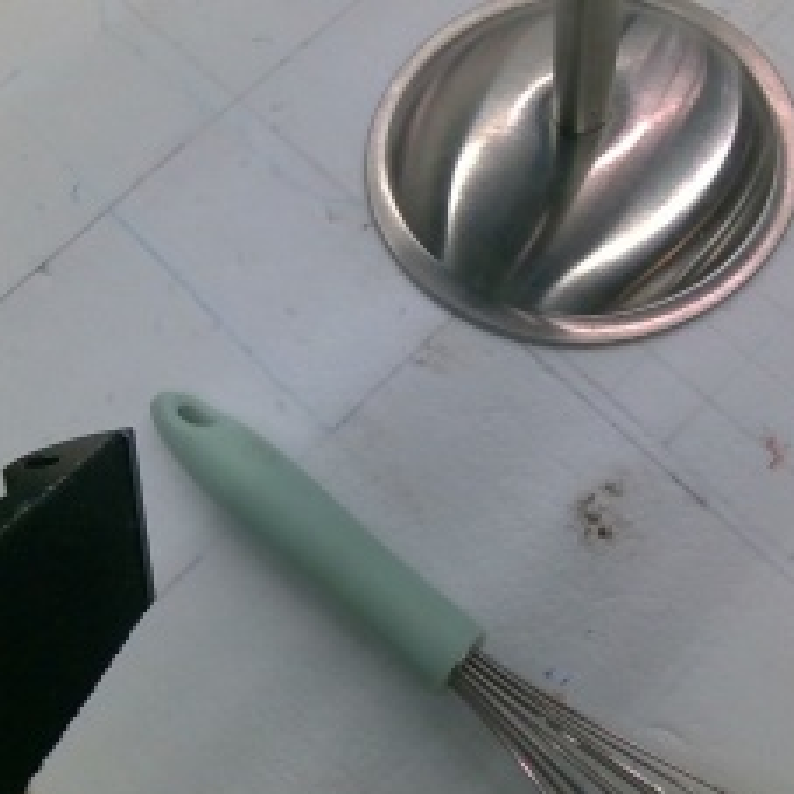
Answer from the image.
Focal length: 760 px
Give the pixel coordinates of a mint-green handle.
x=313, y=533
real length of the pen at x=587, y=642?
This image doesn't seem to have a pen in it.
